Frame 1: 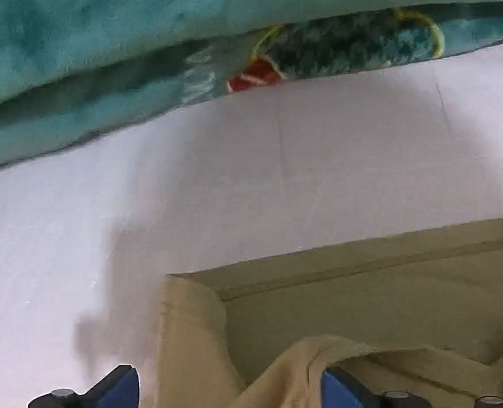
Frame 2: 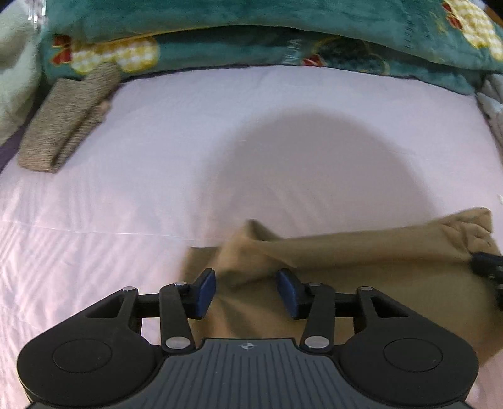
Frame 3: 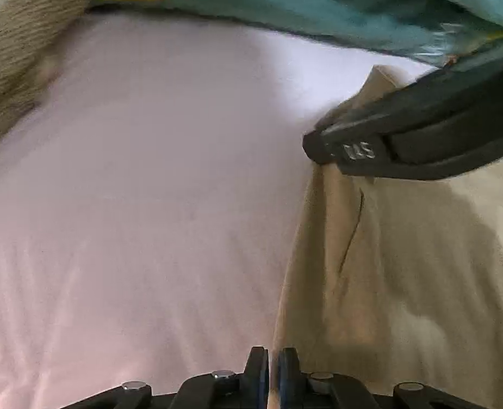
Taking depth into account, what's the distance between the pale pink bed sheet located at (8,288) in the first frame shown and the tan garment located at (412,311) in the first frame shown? Approximately 256 millimetres.
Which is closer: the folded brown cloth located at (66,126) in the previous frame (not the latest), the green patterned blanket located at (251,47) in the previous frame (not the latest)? The folded brown cloth sits closer.
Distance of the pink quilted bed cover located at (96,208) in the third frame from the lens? 249 millimetres.
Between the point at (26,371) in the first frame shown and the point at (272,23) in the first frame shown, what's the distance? About 260 millimetres.
